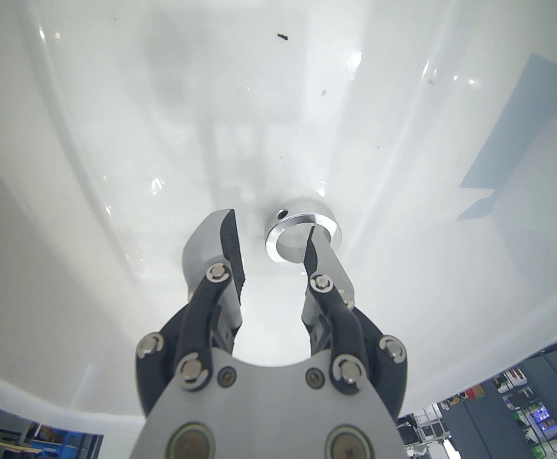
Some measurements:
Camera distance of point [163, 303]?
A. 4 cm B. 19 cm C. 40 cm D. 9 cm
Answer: B.
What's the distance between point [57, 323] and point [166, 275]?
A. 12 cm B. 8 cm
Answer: B.
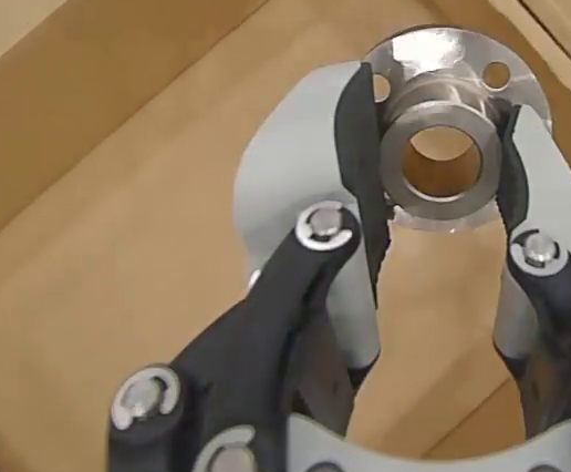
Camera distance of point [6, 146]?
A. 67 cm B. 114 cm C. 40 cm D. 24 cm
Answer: D.
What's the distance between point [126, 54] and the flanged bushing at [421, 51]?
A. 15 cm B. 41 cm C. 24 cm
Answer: A.
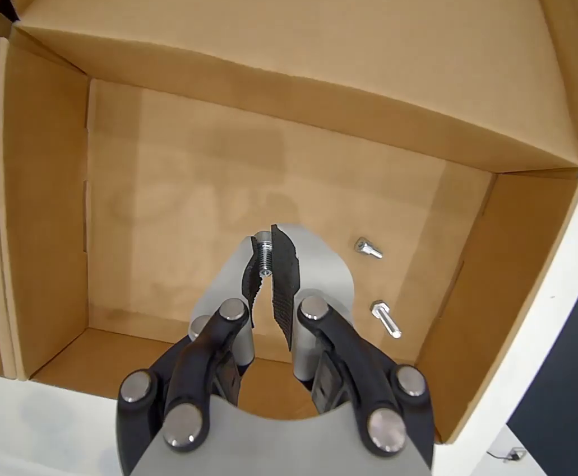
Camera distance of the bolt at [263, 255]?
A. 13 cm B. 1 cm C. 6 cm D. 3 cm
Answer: A.
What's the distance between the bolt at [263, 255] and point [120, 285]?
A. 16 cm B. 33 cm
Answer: A.
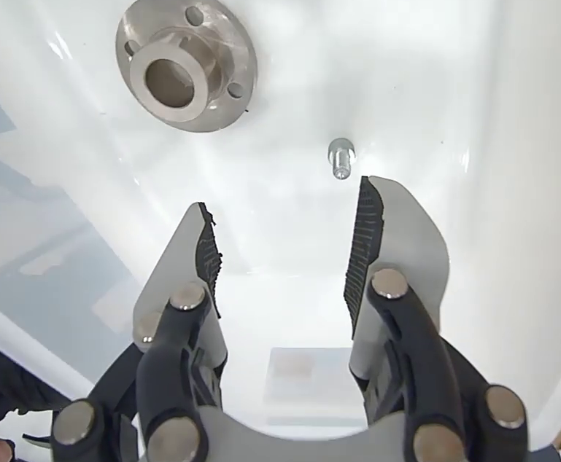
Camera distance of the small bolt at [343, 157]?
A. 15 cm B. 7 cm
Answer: A.
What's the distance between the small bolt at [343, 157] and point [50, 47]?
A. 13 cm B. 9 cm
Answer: A.
